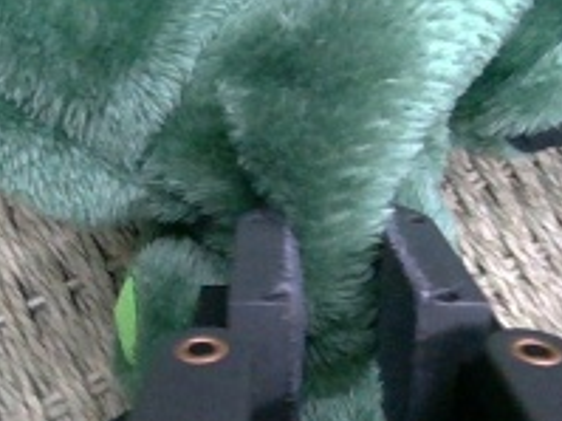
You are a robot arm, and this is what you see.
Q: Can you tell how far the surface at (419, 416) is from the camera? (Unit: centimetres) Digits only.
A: 7.8
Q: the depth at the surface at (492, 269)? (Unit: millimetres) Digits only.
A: 162
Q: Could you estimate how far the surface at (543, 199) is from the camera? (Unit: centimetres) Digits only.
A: 16.9
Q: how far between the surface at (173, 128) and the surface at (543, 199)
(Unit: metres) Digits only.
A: 0.112
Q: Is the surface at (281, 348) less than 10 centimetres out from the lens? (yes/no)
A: Yes
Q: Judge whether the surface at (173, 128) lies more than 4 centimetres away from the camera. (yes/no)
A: Yes
